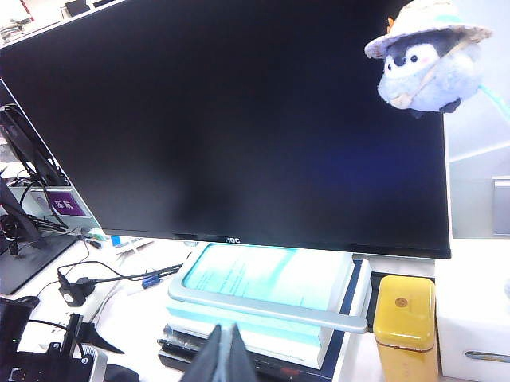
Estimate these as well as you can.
Is the sign of range_to(the monitor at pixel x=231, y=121) minus range_to(the plush penguin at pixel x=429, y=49) positive or negative?
positive
If the image's left-right axis were reversed, which side of the plush penguin would the monitor be on: left or right?
right
From the camera's viewpoint, should the plush penguin be moved right or left to close the sideways gap to the monitor?
left
Is the sign of range_to(the plush penguin) minus range_to(the monitor) positive or negative?
negative
